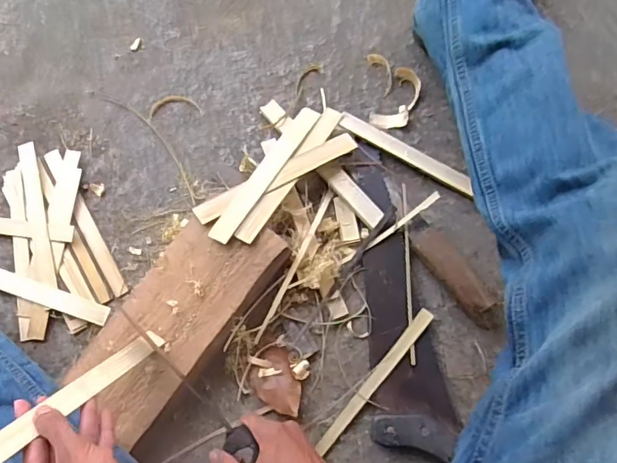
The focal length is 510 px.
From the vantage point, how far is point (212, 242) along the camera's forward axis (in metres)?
0.589

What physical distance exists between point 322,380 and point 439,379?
5.45 inches

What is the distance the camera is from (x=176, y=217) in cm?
65.0

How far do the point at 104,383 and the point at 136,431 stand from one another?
8.9 centimetres

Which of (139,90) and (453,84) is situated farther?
(139,90)

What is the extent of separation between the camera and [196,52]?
0.725 m

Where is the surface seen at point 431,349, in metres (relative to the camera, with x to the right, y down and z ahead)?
(0.146, 0.143, 0.626)

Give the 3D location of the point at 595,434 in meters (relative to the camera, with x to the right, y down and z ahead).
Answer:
(0.212, 0.152, 0.398)

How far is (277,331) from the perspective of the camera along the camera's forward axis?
2.032ft

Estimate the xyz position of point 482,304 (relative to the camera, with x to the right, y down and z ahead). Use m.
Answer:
(0.201, 0.087, 0.618)

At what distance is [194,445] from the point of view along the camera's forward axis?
586mm

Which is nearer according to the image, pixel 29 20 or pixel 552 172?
pixel 552 172

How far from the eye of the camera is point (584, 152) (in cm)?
51.7

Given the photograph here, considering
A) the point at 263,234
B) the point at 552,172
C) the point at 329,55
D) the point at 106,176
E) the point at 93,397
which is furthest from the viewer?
the point at 329,55

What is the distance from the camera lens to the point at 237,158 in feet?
2.244

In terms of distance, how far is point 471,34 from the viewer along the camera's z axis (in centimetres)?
62.9

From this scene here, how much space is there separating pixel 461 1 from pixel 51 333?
2.143ft

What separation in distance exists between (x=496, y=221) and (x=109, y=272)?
457mm

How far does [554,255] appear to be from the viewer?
1.535 ft

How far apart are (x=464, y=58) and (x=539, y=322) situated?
32.9 cm

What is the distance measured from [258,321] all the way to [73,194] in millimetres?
302

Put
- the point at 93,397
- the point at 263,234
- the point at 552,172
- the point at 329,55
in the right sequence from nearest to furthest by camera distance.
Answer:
the point at 93,397 → the point at 552,172 → the point at 263,234 → the point at 329,55

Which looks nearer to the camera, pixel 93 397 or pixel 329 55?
pixel 93 397
